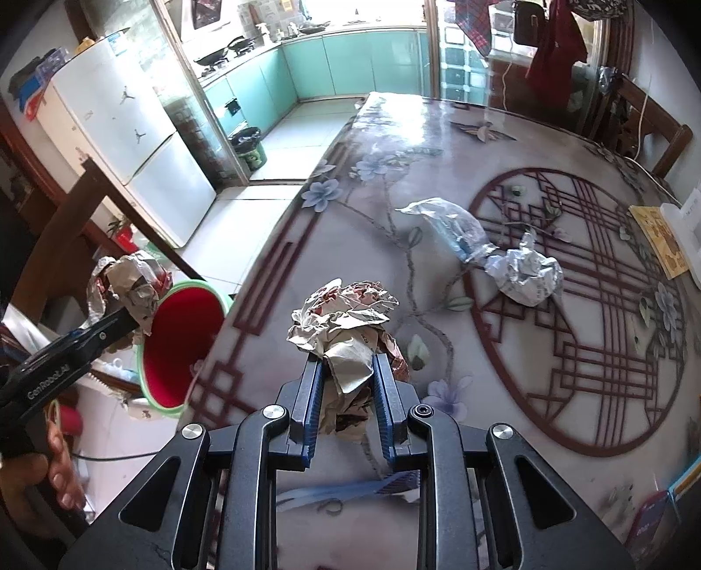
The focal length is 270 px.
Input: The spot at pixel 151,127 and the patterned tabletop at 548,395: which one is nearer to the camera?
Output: The patterned tabletop at 548,395 is closest.
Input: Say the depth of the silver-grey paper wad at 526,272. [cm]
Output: 21.1 cm, roughly.
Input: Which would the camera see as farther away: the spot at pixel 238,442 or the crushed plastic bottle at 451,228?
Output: It would be the crushed plastic bottle at 451,228.
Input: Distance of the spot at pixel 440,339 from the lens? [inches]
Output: Somewhere near 9.4 in.
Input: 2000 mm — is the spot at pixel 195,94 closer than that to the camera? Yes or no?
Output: Yes.
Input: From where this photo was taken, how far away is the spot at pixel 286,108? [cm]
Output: I'd estimate 219.0 cm.
